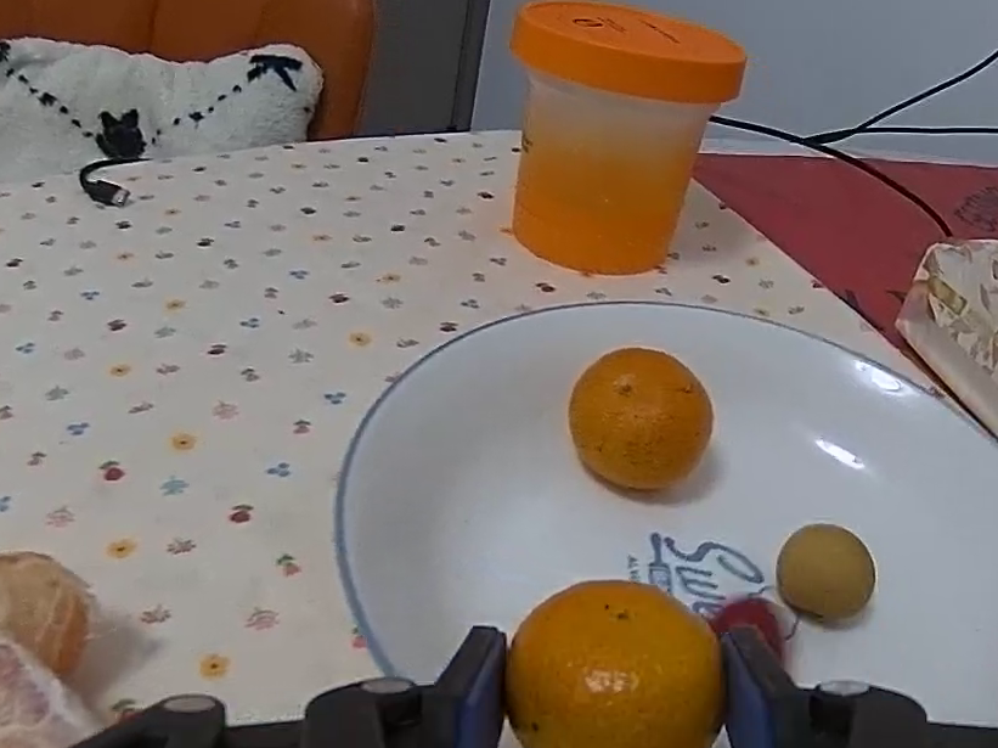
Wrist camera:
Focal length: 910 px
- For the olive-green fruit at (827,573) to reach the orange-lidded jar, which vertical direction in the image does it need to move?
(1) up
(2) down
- 1
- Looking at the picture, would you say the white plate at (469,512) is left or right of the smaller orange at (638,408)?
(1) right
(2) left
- 2
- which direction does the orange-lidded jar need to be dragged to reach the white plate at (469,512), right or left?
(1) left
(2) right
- 1
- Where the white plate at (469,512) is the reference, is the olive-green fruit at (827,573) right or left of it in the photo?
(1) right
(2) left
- 1
